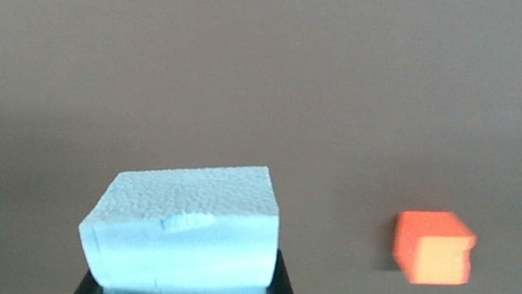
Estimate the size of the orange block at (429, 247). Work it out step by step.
Physical size ≈ 8.7 cm
Opposite edges: (394, 247), (472, 247)
Size in pixels = 472 - 394 = 78 px
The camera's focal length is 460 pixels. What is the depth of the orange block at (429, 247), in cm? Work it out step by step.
Depth = focal length * physical size / size in pixels = 460 * 8.7 / 78 = 51.3 cm
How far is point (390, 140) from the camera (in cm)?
55.0
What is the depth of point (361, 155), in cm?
55.6
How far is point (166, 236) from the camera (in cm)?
13.4
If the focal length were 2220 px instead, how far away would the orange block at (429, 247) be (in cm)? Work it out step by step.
Depth = focal length * physical size / size in pixels = 2220 * 8.7 / 78 = 247.6 cm
